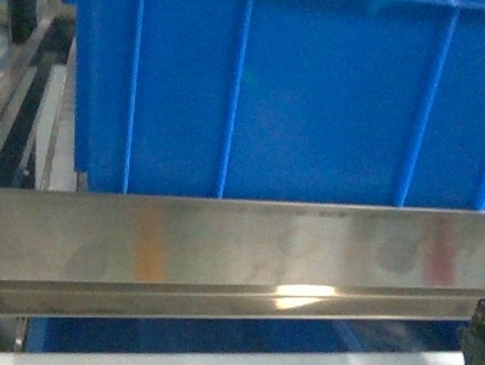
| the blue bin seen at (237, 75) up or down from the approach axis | down |
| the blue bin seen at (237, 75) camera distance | 37 cm |
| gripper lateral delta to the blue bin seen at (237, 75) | right 4 cm |
